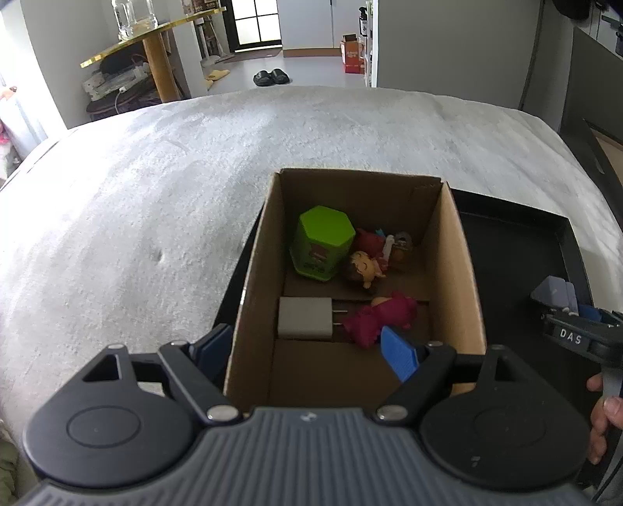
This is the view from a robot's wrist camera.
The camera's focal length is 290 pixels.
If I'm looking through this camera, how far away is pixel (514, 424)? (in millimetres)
Roughly 45 millimetres.
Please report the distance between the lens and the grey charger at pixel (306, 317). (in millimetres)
It's roughly 240 millimetres from the lens.
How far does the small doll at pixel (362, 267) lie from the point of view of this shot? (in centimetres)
Somewhere near 24.9 centimetres.
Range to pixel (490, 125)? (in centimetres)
I'd estimate 48.2 centimetres.
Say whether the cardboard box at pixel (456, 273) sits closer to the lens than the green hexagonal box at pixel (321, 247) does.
Yes
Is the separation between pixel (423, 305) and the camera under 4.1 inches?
No
